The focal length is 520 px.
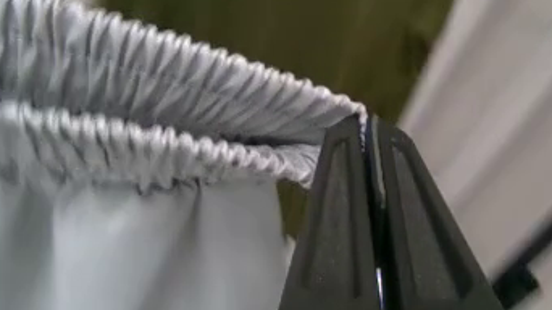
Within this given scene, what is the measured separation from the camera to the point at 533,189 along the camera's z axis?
43.84 inches

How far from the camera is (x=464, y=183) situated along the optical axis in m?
1.183

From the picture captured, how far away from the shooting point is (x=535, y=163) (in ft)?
3.553

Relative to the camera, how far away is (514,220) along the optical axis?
1177mm

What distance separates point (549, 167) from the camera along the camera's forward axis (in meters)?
1.070

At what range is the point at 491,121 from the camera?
1.074 metres

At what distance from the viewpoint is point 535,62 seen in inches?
38.25

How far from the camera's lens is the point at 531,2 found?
91.6 cm

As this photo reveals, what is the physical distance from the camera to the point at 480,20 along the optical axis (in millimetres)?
978

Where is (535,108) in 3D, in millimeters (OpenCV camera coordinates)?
(523, -94, 1019)

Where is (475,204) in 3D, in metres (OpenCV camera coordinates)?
(0.468, 0.115, 1.200)
